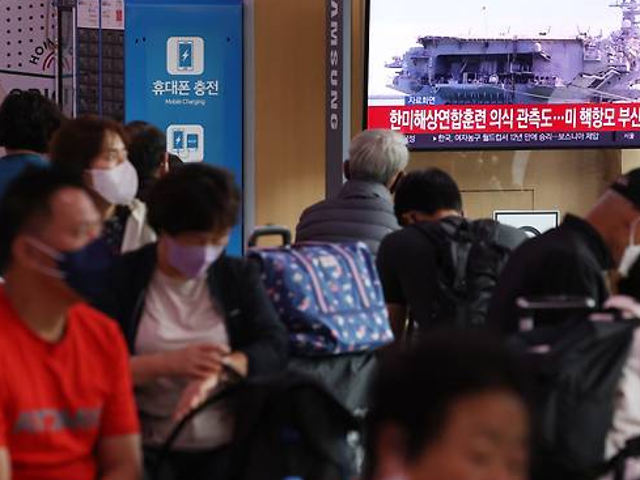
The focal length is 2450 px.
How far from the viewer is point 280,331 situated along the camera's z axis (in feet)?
20.9

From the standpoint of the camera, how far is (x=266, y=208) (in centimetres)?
1410

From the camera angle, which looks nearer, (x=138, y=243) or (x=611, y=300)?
(x=611, y=300)

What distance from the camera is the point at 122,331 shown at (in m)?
6.09

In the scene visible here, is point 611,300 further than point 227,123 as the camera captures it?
No

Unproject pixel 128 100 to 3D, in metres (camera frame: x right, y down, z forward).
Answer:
(-1.09, -0.80, 13.99)

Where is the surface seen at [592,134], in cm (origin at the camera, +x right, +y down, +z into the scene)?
(151, -59, 1360)

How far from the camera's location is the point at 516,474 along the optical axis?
3.39 metres

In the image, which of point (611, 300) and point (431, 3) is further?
point (431, 3)

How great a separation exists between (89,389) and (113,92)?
9168mm

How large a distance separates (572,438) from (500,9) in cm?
828

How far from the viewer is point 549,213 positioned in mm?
14148

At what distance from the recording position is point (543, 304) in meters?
5.90

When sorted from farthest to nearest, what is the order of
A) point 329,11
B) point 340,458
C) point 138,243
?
point 329,11 → point 138,243 → point 340,458

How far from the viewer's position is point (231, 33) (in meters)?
14.1

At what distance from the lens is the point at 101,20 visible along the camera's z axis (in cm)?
1403

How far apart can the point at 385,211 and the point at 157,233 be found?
10.3ft

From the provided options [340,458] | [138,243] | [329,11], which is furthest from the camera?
[329,11]

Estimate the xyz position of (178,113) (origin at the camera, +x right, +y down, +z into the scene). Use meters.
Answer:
(-0.81, -0.73, 14.04)

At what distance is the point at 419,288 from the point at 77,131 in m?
1.47

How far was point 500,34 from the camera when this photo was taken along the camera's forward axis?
13.3 metres

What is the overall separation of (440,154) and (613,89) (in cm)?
126

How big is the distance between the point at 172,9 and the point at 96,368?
9232mm
